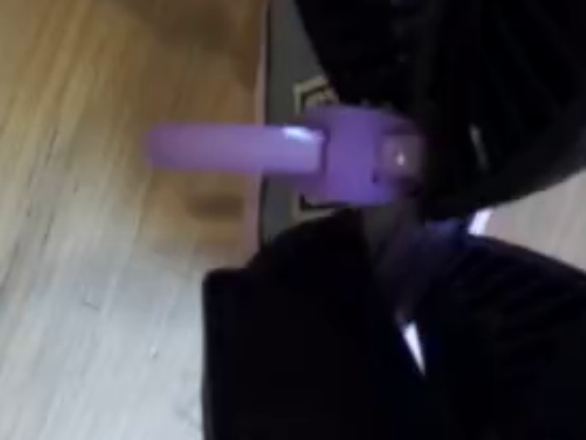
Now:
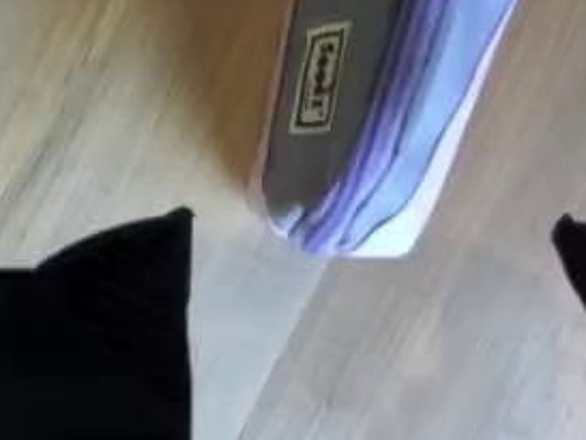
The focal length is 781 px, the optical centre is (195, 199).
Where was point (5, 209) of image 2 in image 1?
out of view
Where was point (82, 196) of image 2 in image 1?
[62, 315]
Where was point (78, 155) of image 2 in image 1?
[53, 266]
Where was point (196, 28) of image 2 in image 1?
[176, 100]
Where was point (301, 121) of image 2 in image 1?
moved
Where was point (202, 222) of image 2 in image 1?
hidden
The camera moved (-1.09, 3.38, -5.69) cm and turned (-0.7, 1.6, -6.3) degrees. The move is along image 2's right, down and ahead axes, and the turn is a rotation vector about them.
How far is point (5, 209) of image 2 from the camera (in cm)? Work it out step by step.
Same point in image 1: out of view, so can't triangulate
Estimated depth ~ 33.8 cm
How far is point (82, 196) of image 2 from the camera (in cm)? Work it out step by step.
Same point in image 1: (62, 315)
Lens distortion: small
With the camera's turn undone = (62, 315) rotated by (0.7, -1.6, 6.3) degrees = (28, 289)
Parallax in y = 289 - 196 = 93 px
Pixels from centre = 289 - 199 = 90 px
Depth = (focal length * move down - pixels from centre * move ahead) / parallax = (781 * 3.38 - 90 * (-5.69)) / 93 = (2639.78 - (-512.1)) / 93 = 3151.88 / 93 = 33.9 cm
